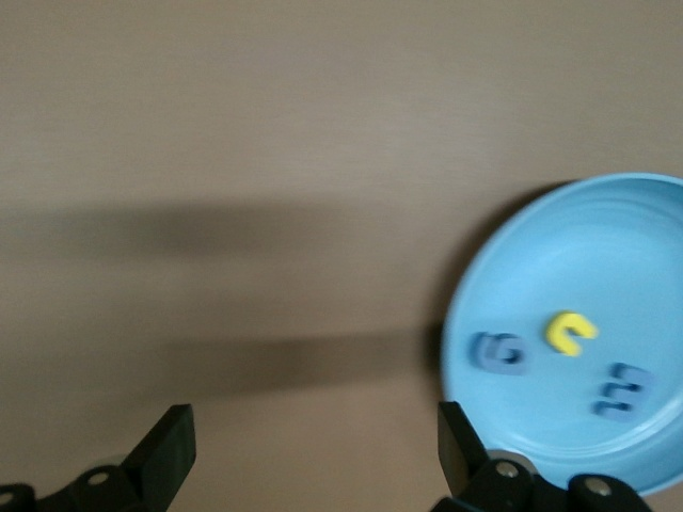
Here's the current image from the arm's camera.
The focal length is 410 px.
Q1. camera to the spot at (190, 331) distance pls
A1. 23.9 cm.

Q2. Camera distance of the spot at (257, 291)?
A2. 23.7 cm.

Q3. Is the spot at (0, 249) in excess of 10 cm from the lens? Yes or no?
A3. Yes.

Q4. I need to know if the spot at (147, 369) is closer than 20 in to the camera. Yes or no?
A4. Yes.

